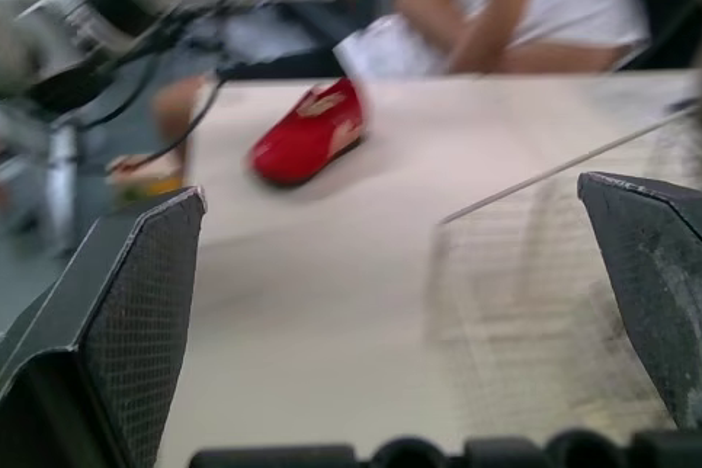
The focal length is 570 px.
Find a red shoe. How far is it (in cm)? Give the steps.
Pixel: (324, 125)
Opposite edges: (292, 111), (329, 163)
Apparent span = √((329 − 292)² + (163 − 111)²) = 64 px
Physical span ≈ 6.7 cm
Distance = focal length × physical span / apparent span = 570 × 6.7 / 64 = 59.7 cm
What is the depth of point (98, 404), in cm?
6.2
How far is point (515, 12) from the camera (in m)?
0.933
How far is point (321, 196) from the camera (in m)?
0.558
